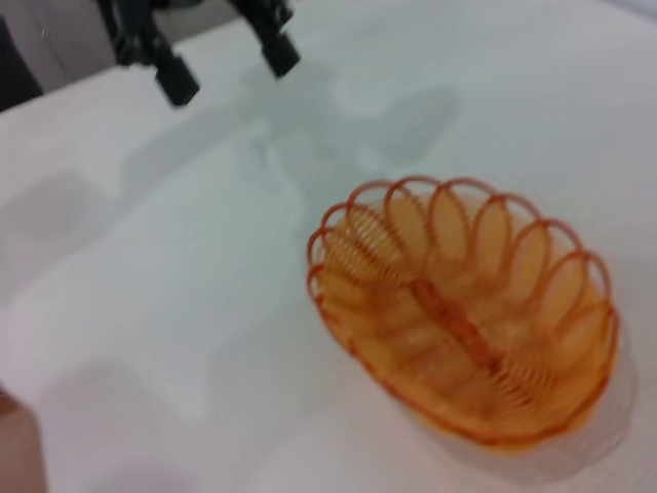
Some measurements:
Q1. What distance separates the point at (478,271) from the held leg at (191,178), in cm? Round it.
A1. I don't see the held leg anywhere in the frame.

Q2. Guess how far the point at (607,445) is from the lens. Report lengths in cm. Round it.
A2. About 31 centimeters.

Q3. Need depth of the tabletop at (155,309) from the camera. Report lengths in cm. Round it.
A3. Close to 43 centimeters.

